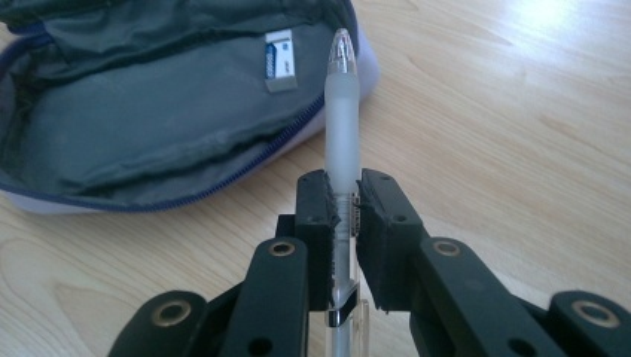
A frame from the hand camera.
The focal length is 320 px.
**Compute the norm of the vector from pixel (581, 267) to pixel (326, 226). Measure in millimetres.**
158 millimeters

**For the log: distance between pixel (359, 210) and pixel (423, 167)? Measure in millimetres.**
106 millimeters

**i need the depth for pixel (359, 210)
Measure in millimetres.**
92 millimeters

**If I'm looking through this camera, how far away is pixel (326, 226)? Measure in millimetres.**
75 millimeters

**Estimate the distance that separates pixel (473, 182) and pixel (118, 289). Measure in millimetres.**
194 millimeters

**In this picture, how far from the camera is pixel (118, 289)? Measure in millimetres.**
157 millimeters

